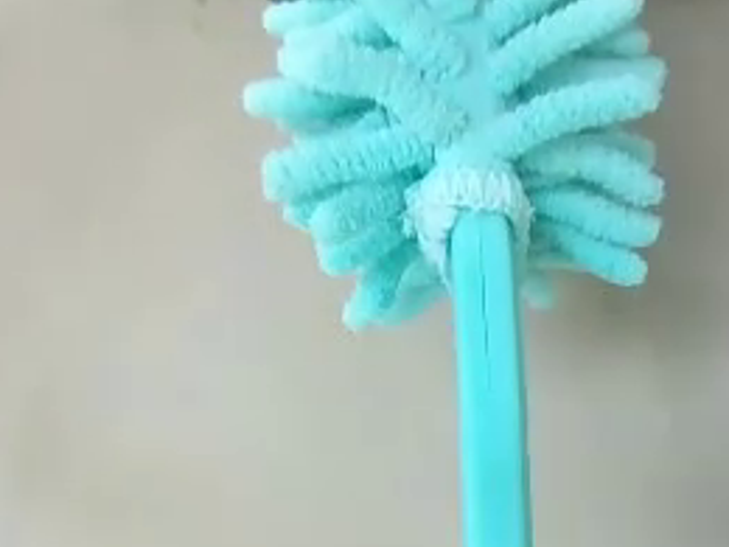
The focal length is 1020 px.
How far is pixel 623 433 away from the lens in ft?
0.974

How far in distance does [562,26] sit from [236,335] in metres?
0.270

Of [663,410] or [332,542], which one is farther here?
[332,542]

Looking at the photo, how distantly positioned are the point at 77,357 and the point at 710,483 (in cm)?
29.5

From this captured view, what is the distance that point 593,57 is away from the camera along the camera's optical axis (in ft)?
0.509

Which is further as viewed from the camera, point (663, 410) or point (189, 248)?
point (189, 248)

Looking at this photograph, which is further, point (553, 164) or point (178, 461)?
point (178, 461)

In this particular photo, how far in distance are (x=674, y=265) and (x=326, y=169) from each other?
0.569 feet

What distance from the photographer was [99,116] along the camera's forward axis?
482 millimetres

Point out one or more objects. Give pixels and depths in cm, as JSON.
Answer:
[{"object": "teal duster", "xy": [461, 18], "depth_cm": 15.3}]

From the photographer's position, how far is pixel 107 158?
0.471 metres

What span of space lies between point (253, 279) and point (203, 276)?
0.094 ft

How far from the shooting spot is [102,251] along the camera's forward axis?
46.2cm

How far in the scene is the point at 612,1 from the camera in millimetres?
149

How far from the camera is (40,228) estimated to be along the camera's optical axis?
0.495m

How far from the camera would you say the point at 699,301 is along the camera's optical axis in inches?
11.44

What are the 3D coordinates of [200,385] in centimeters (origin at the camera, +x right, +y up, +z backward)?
(-6.6, -4.4, -40.8)

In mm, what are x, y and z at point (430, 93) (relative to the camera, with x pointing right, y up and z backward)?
(9, 27, -150)
